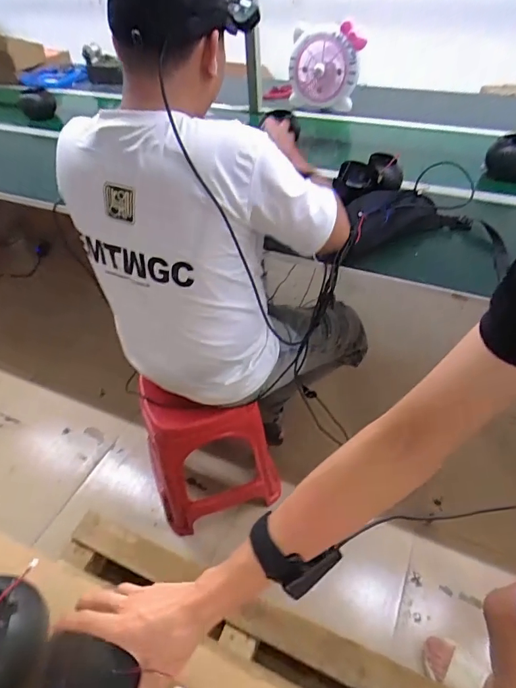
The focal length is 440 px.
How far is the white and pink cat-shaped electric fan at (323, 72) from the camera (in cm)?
147.7
